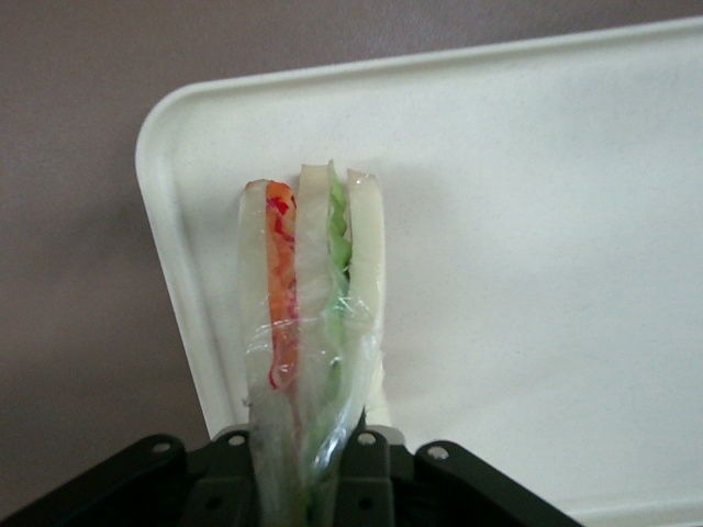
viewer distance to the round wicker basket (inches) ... round wicker basket not visible
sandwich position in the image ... (313, 296)
